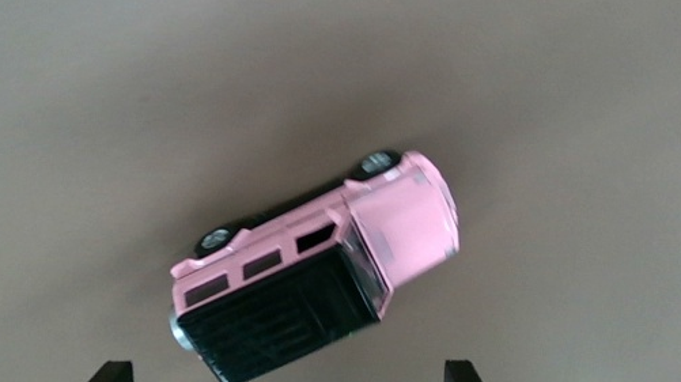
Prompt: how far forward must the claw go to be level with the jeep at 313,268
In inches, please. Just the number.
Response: 1.6

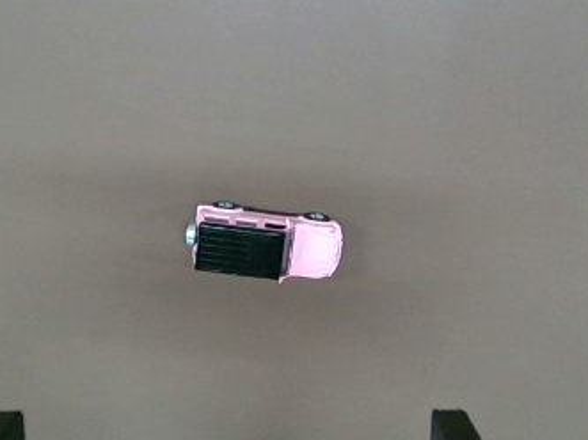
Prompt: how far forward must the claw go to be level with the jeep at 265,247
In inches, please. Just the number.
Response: 15.4

